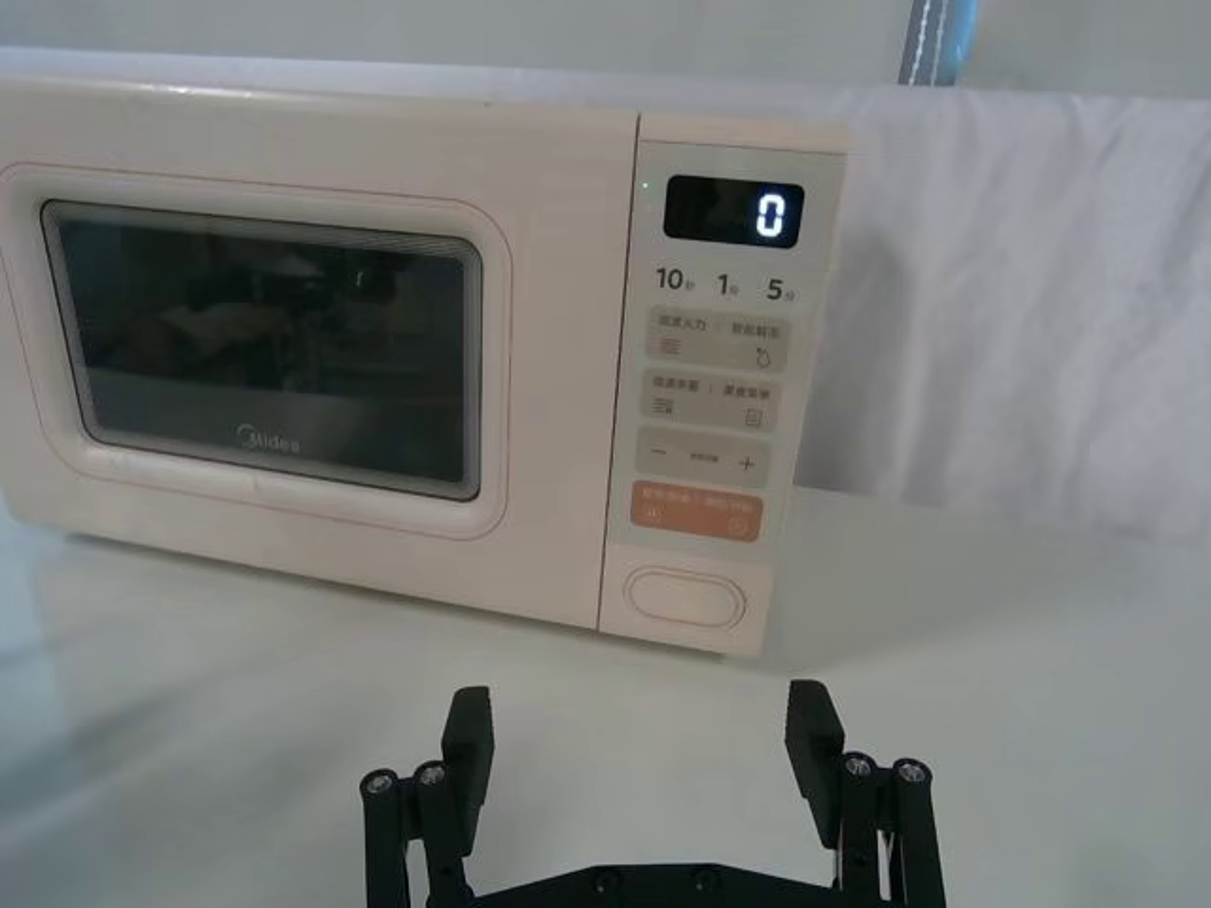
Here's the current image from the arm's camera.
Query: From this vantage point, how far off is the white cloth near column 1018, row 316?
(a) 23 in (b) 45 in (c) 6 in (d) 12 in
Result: a
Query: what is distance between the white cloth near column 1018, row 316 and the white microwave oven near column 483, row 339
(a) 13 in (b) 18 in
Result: b
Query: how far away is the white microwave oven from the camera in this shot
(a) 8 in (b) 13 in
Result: b
